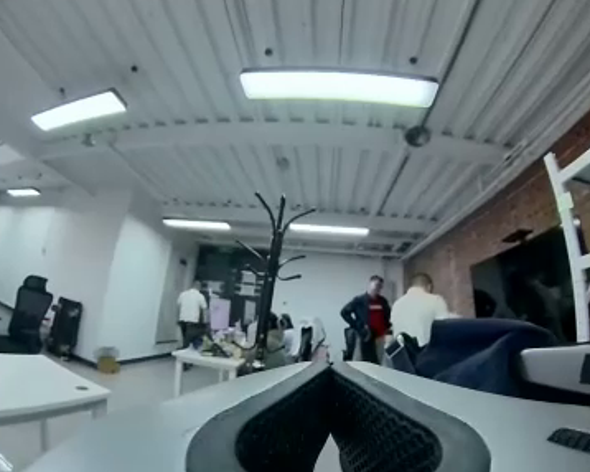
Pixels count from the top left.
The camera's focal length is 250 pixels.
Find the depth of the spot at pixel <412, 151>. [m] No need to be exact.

That's 2.09 m.

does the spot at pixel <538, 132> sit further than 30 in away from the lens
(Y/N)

Y

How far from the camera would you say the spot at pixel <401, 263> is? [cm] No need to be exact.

About 496 cm from the camera.

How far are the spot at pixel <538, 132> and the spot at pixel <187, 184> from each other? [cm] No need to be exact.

approx 425 cm

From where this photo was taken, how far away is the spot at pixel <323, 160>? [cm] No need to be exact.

Around 278 cm.

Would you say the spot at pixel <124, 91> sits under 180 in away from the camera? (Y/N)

Y

